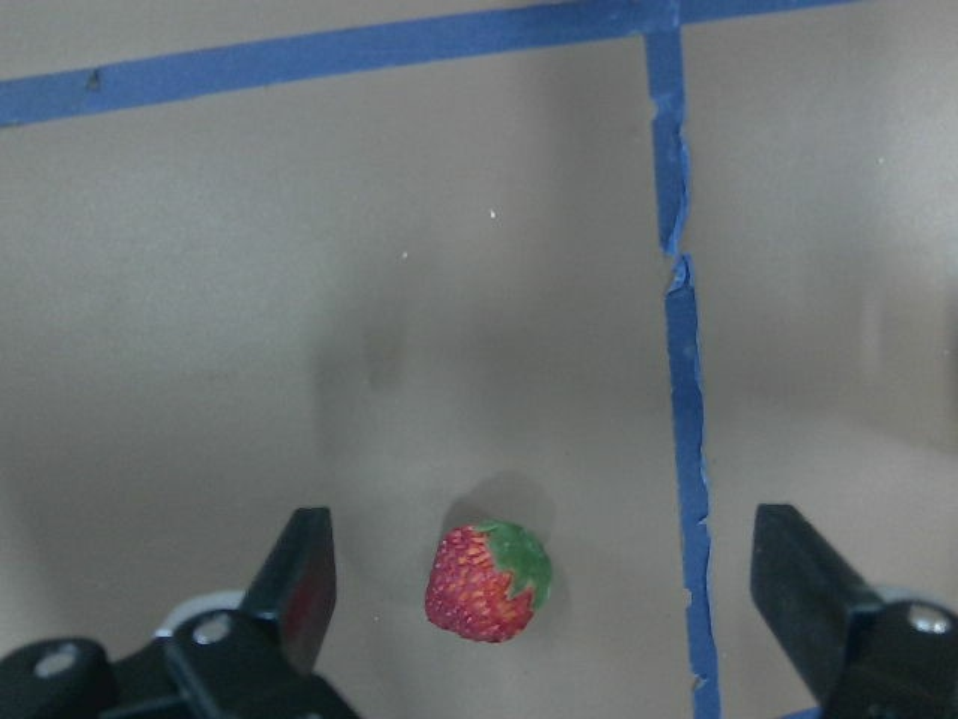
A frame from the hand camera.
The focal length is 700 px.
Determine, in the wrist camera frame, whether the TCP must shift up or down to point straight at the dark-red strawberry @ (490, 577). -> down
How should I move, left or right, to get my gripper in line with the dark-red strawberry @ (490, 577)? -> left
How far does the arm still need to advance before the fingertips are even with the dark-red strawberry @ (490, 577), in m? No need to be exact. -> 0.02 meters
